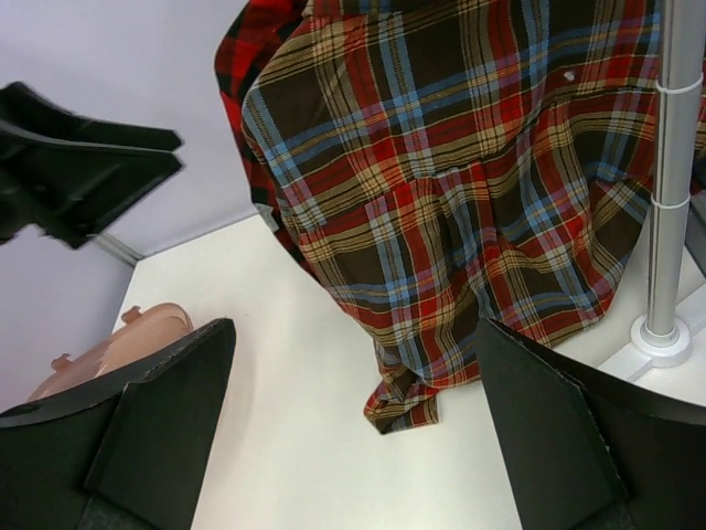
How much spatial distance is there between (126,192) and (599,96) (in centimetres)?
41.3

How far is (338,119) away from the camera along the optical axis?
34.2 centimetres

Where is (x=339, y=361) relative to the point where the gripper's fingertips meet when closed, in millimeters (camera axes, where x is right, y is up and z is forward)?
(-27, -126, 534)

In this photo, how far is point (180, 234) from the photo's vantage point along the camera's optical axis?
3.631 ft

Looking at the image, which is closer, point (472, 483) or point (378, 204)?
point (378, 204)

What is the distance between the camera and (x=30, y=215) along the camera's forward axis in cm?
25.9

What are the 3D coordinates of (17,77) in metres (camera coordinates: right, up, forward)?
(-0.603, 0.340, 0.758)

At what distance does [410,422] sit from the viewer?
571mm

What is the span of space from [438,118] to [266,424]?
532 mm

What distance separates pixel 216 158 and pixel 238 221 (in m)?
0.193

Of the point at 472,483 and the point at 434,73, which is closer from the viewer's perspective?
the point at 434,73

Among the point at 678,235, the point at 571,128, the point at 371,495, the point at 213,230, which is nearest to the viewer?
the point at 678,235

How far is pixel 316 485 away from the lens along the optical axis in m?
0.591

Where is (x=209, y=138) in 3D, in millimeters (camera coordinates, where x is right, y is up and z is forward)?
(-300, 265, 871)

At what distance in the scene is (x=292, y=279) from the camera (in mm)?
837

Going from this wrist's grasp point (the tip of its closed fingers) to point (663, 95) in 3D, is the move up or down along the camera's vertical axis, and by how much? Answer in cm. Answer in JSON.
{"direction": "up", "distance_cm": 12.1}

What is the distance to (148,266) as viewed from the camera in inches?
43.81

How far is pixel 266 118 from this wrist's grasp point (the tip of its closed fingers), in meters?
0.236

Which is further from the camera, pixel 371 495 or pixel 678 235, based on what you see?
pixel 371 495

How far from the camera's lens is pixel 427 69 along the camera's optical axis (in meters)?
0.336

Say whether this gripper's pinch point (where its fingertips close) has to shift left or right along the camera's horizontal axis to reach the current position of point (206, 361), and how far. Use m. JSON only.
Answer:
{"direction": "left", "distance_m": 0.042}

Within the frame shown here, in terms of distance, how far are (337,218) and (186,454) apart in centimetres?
29.0

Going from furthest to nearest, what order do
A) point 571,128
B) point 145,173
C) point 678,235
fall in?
point 571,128, point 678,235, point 145,173

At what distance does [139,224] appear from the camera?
3.513 ft

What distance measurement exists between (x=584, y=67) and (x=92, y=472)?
1.456 ft

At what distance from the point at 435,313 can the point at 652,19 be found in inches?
12.35

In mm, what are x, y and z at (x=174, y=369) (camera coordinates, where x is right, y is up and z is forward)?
(-44, -24, 104)
